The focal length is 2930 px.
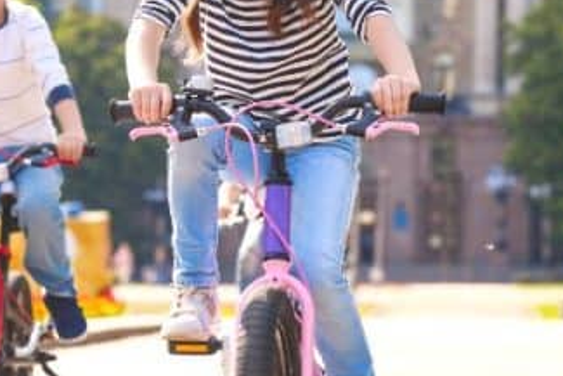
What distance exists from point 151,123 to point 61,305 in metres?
4.13

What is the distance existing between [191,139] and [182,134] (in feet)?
1.16

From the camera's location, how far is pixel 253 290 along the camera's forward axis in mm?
7271

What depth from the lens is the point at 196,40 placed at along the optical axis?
8248mm

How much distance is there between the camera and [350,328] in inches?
302

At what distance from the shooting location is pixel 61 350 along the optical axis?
2176cm

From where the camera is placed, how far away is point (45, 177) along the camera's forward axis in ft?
36.4

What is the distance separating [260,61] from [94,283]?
37374 mm

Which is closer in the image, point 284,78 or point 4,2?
point 284,78

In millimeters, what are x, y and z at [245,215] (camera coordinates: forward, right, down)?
(8208, -102, 77)

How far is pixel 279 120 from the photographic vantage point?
7.49 metres

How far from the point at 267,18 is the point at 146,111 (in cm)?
79

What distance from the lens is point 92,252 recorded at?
153 feet

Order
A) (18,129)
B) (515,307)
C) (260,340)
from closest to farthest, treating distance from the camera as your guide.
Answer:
(260,340), (18,129), (515,307)

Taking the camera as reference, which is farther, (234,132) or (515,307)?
(515,307)

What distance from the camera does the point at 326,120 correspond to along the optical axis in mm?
7386

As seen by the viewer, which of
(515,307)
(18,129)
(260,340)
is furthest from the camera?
(515,307)

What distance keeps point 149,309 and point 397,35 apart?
34.3 meters

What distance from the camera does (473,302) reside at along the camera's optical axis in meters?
60.6

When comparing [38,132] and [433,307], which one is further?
[433,307]

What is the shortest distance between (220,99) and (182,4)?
322 mm

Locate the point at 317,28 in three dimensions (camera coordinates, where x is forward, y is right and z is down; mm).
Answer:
(7973, 99, -433)

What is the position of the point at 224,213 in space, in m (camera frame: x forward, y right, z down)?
(9.16, -0.18, 0.08)
